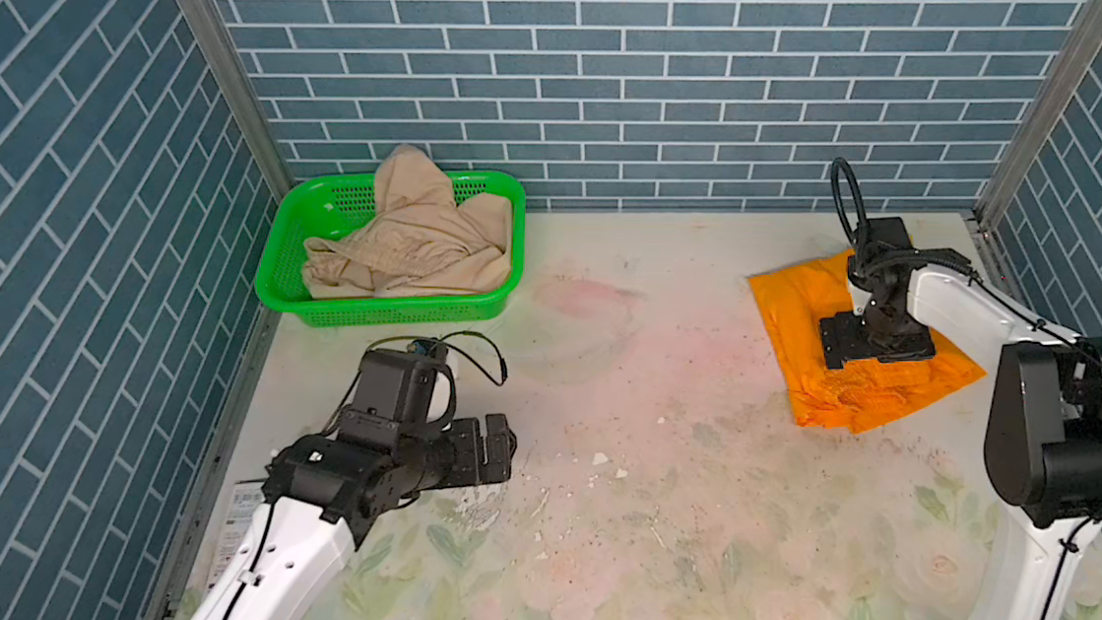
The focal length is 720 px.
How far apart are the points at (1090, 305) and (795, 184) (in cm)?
47.0
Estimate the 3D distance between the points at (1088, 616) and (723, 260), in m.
0.66
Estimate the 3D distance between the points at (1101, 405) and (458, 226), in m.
0.89
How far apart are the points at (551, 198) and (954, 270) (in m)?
0.75
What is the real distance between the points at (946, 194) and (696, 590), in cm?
81.5
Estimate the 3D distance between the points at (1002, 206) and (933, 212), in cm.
11.0
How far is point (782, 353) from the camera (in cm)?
105.2
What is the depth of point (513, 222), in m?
1.12
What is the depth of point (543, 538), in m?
0.89
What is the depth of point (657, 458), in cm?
96.1
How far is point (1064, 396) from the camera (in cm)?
59.4
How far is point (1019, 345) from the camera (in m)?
0.58
